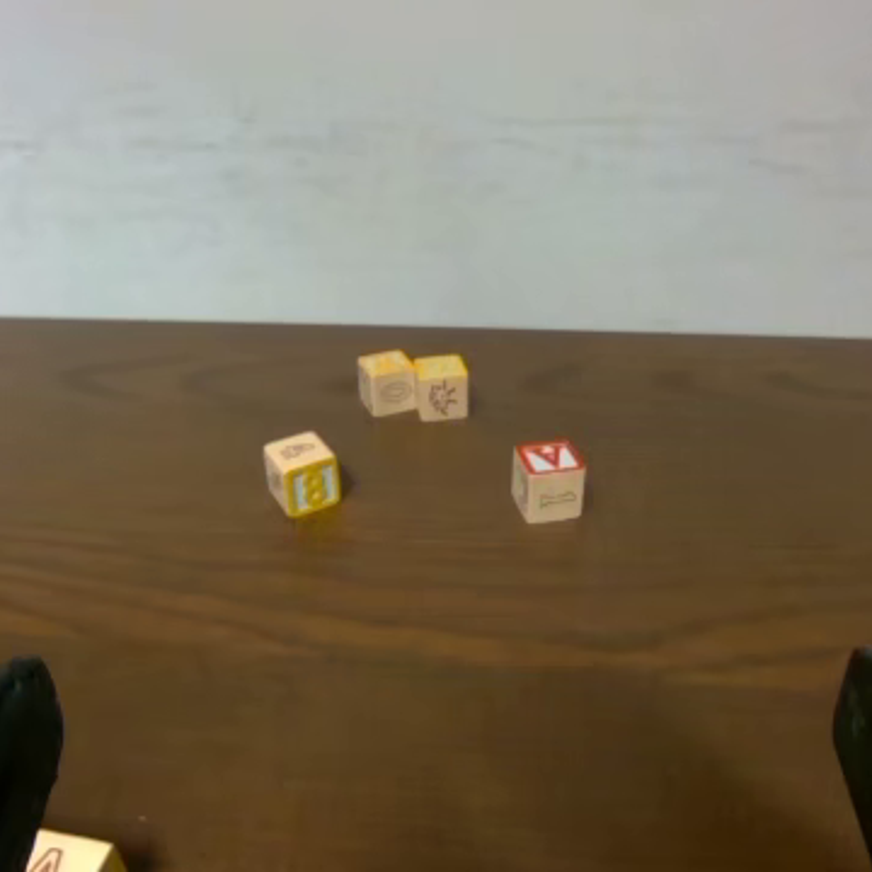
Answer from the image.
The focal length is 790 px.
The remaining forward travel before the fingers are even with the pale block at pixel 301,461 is 28.1 centimetres.
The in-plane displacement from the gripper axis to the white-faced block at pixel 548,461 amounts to 5.5 centimetres right and 10.2 centimetres down.
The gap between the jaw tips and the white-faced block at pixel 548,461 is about 29.7 centimetres.
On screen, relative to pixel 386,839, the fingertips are higher.
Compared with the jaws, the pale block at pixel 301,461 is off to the left.
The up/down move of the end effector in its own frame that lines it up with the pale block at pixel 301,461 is 10.6 centimetres down.
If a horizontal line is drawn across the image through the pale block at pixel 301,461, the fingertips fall below it.
